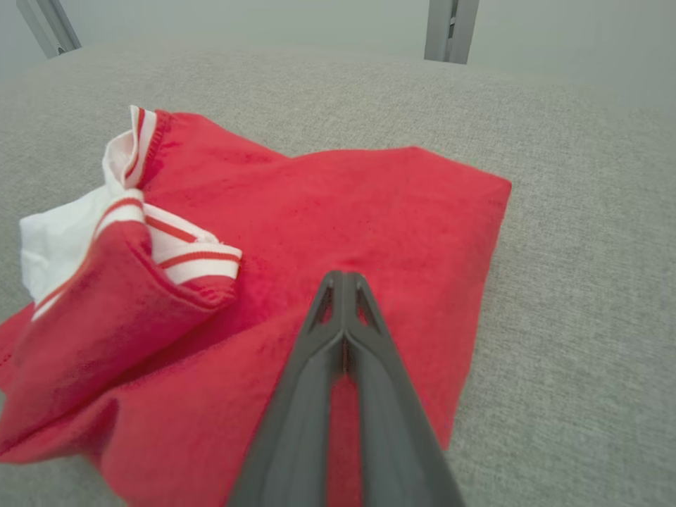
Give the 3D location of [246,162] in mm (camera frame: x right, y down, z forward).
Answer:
(-49, -49, 187)

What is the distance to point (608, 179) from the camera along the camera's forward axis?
0.638 feet

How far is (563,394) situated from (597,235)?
8.6 cm

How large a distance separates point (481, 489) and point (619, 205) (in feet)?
0.521

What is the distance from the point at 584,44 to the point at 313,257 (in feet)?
2.108

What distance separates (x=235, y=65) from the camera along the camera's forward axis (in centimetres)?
34.9

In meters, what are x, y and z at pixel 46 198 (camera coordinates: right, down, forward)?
(-0.192, -0.036, 0.220)

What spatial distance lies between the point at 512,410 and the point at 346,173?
0.359ft

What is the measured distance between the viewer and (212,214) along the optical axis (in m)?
0.149

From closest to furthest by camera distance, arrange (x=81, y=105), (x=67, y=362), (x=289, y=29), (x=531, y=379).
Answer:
1. (x=67, y=362)
2. (x=531, y=379)
3. (x=81, y=105)
4. (x=289, y=29)

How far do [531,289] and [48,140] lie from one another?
0.357m

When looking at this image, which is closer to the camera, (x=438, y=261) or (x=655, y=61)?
(x=438, y=261)

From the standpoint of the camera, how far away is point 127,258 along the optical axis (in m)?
0.091

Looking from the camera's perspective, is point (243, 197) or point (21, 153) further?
point (21, 153)

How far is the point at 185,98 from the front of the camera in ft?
0.967

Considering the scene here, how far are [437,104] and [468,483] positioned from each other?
0.792ft

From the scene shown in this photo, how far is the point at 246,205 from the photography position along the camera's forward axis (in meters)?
0.149

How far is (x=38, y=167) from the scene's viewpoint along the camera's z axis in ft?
0.807

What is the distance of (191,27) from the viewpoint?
745 mm

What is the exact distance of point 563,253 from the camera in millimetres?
162

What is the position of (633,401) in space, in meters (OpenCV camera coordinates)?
(0.104, 0.052, 0.122)

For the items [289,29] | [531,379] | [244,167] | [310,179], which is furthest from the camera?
[289,29]

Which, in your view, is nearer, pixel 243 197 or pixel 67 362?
pixel 67 362
